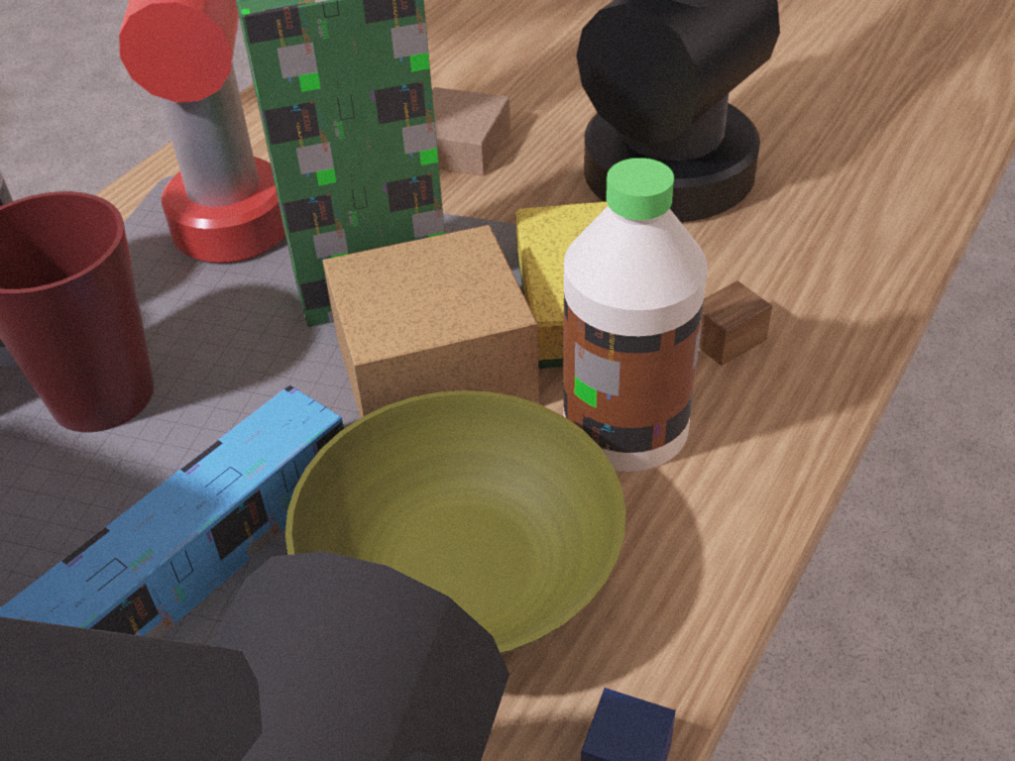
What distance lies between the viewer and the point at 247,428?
574mm

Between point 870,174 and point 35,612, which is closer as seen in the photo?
point 35,612

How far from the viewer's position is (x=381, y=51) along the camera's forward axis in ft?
1.916

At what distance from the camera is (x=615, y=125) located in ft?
2.413

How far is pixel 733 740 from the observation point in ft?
4.415

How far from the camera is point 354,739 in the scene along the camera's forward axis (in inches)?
12.91

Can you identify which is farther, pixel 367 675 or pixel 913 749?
pixel 913 749

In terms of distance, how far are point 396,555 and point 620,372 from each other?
0.471ft

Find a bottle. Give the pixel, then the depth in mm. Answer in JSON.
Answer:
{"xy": [633, 320], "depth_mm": 529}

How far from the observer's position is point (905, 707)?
1.368m

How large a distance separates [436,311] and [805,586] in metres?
1.039

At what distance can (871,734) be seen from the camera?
4.413 feet

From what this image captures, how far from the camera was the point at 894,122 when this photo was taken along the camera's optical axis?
2.743ft

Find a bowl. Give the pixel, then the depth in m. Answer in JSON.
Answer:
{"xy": [470, 506], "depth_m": 0.584}

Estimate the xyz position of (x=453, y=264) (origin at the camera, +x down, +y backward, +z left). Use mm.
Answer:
(-65, -632, 30)

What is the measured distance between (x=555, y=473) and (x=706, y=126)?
0.938ft

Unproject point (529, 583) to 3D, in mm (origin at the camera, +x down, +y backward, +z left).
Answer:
(98, -549, -11)

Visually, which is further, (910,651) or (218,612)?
(910,651)

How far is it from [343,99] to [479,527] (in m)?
0.235
